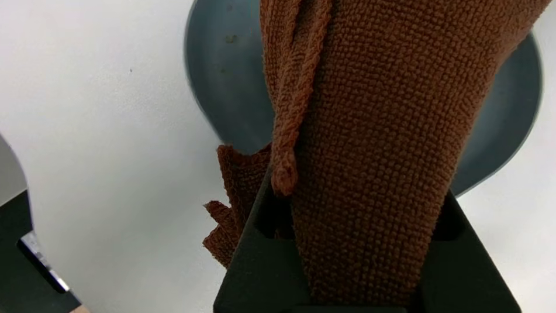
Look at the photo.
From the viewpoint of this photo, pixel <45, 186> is 18.8 cm away.
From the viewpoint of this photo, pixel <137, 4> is 16.9 cm away.
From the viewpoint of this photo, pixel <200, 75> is 17.1 cm away.
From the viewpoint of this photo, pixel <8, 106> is 17.9 cm away.
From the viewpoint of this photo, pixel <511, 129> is 16.7 cm away.
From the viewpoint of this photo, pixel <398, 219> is 6.0 cm away.
